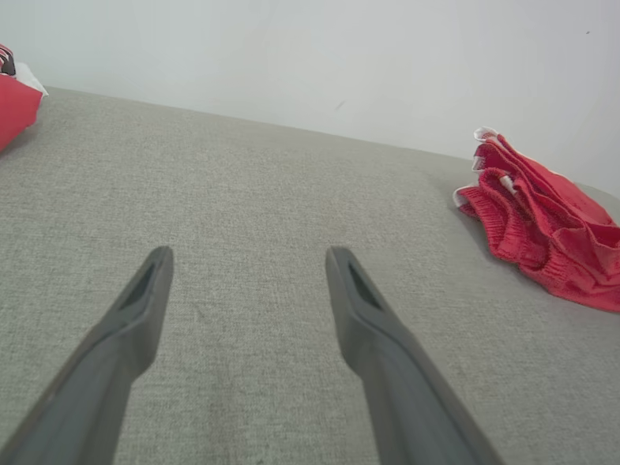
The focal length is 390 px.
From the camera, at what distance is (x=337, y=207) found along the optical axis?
289mm

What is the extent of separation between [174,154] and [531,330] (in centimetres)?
26.3

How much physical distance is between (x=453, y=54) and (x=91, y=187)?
0.563 meters

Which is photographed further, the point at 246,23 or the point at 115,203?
the point at 246,23

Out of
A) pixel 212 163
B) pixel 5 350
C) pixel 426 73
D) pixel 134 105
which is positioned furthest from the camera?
pixel 426 73

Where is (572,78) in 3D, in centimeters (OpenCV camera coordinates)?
(43.0, -25.5, 68.9)

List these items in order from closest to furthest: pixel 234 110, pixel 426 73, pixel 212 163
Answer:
pixel 212 163 < pixel 234 110 < pixel 426 73

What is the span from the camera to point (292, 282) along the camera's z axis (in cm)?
21.4

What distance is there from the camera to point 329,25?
51.2 cm

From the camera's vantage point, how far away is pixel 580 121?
75.3 cm

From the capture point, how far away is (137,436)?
135mm

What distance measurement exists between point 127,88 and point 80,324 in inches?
16.39

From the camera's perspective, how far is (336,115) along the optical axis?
0.597 m

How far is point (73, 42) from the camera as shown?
419 mm

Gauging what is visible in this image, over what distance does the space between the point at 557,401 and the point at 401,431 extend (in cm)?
20.5

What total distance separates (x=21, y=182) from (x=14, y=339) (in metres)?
0.108

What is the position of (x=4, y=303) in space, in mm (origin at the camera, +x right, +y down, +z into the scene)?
(-130, 31, 147)

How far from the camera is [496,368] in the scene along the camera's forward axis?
22.4 centimetres

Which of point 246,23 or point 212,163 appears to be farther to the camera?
point 246,23

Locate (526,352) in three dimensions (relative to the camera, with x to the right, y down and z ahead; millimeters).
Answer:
(122, 68, 242)

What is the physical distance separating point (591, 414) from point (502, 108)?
0.571 metres

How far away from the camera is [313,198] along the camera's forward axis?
288 millimetres

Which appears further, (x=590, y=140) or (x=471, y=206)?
(x=590, y=140)
